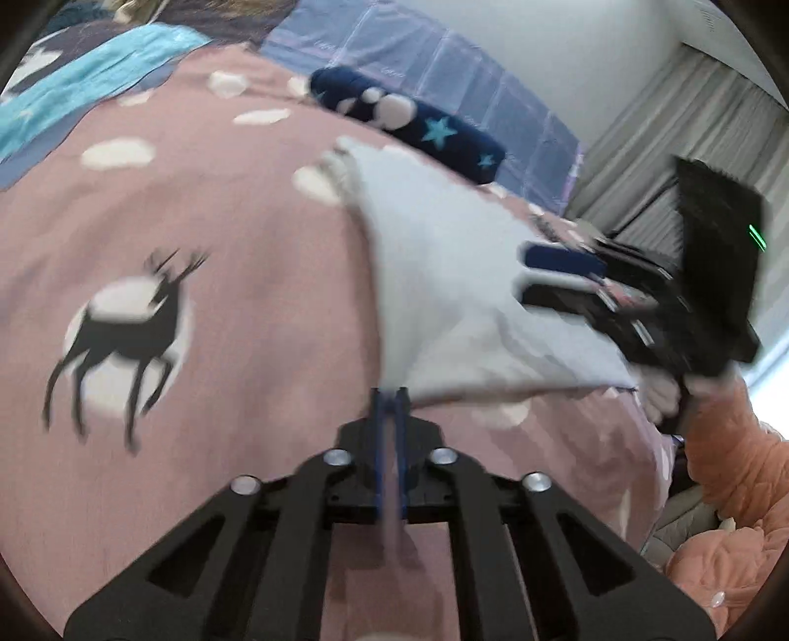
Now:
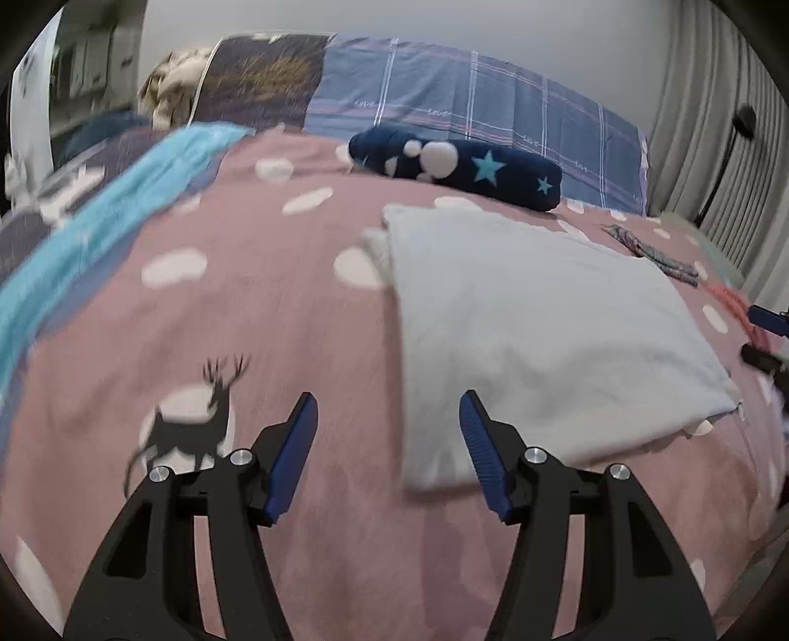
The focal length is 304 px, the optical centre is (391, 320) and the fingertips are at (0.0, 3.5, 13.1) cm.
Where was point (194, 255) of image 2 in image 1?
[141, 145]
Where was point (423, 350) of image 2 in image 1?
[397, 266]
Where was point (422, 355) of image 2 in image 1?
[396, 270]
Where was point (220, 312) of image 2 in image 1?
[169, 204]
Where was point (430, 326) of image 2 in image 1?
[400, 246]
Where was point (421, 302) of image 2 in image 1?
[389, 224]
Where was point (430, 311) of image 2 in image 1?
[398, 234]
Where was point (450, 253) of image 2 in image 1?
[401, 188]
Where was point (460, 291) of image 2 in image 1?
[419, 224]
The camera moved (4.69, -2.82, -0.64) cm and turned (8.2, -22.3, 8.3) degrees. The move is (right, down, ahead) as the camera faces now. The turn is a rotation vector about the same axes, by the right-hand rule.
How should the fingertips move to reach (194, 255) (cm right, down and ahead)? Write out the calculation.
In image 1: (141, 145)
Lens distortion: too large to triangulate
Estimated depth: about 25.8 cm
Right of the camera: about -20.2 cm
Down from the camera: about -6.7 cm
Offset = (right, down, depth) - fingertips = (-20.2, -6.7, 25.8) - (0.0, 3.5, 13.1) = (-20.2, -10.2, 12.7) cm
Would closing now pinch that exact spot? no
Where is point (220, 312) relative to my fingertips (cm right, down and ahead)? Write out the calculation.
In image 1: (169, 204)
Lens distortion: too large to triangulate
Estimated depth: about 20.5 cm
Right of the camera: about -13.0 cm
Down from the camera: about -0.6 cm
Offset = (right, down, depth) - fingertips = (-13.0, -0.6, 20.5) - (0.0, 3.5, 13.1) = (-13.0, -4.1, 7.4) cm
Would closing now pinch that exact spot? no
